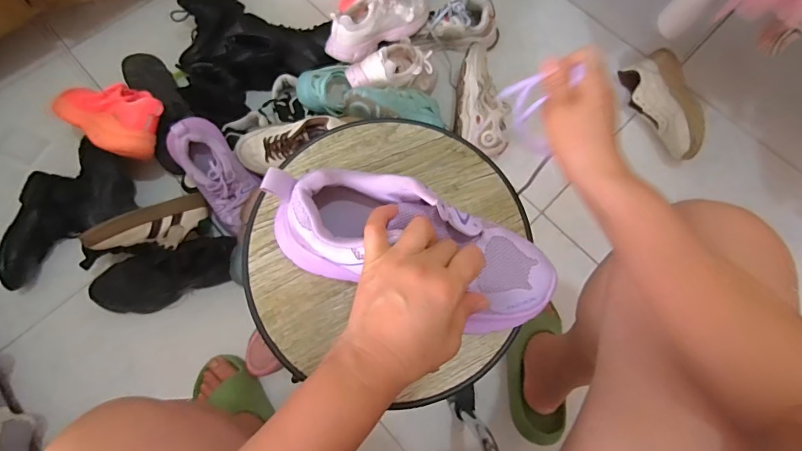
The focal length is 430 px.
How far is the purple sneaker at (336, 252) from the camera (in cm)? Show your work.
Opposite edges: (261, 186), (551, 299)
Physical size parallel to the image plane ≈ 26.5 cm
Size in the image = √((551 - 261)² + (299 - 186)²) = 311 px
Distance from the camera = focal length × physical size / size in the image = 430 × 26.5 / 311 = 36.6 cm
